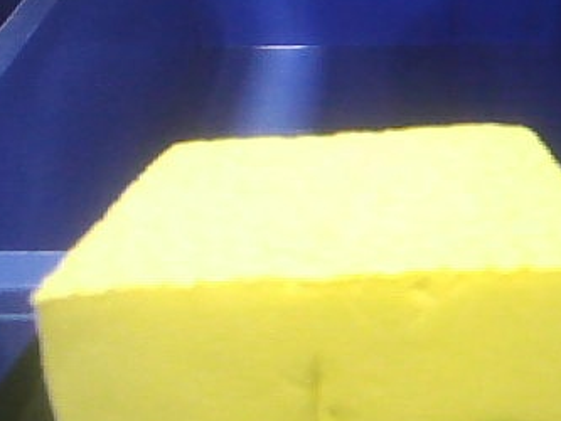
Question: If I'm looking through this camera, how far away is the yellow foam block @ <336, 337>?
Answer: 7.4 cm

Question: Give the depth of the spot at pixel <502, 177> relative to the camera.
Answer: 8.9 cm

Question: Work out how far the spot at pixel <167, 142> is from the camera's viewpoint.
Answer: 62.9 cm

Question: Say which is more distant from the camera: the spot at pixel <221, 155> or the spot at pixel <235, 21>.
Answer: the spot at pixel <235, 21>

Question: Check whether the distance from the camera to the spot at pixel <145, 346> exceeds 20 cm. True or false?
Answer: false

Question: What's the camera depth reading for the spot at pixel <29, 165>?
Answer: 41.9 cm

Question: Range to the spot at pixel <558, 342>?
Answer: 7.4 cm

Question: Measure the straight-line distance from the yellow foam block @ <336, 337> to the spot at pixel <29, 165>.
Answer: 36.9 cm

